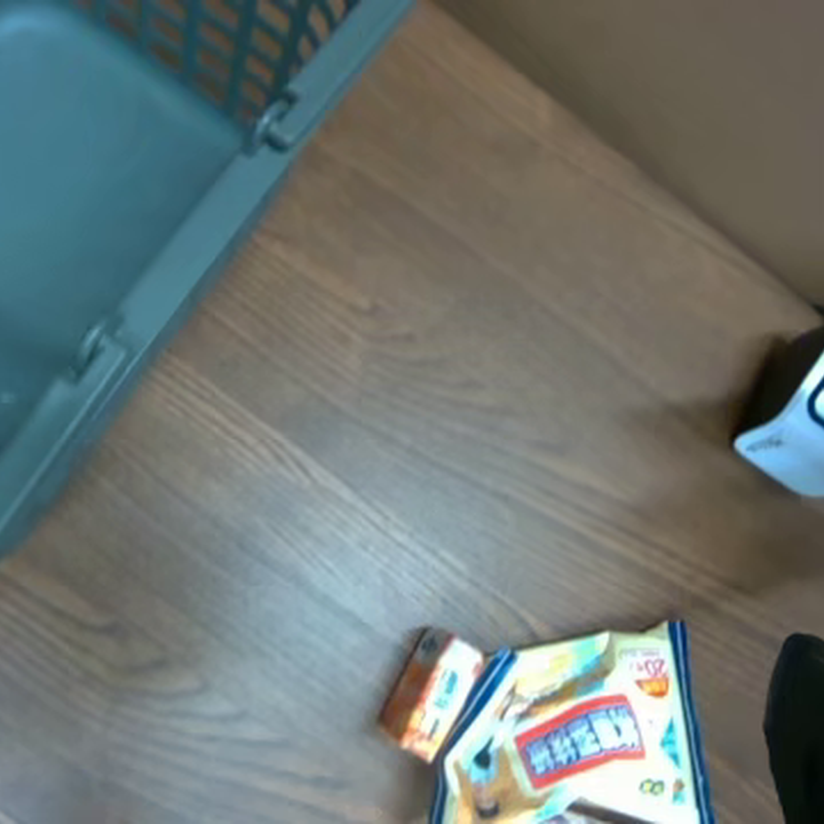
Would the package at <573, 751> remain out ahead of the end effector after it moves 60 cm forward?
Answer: no
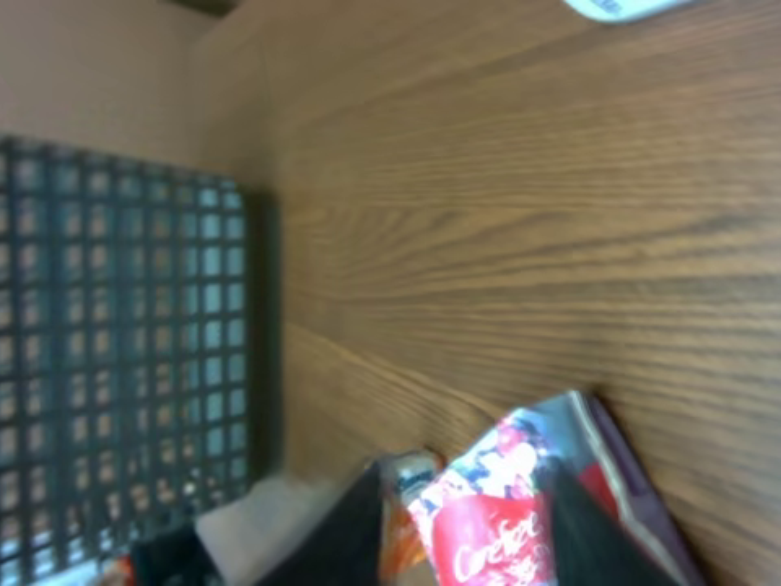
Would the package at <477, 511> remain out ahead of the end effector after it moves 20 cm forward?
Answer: no
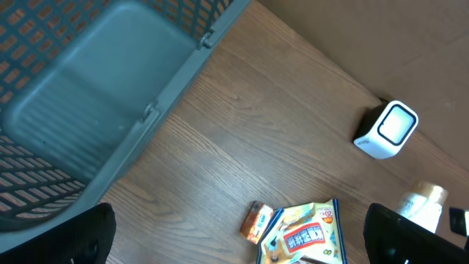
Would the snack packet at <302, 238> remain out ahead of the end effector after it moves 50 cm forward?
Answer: no
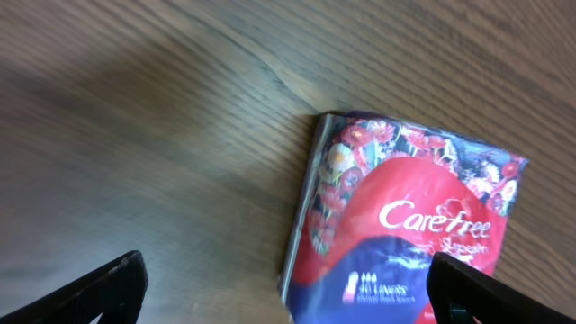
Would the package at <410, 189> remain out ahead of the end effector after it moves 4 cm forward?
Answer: yes
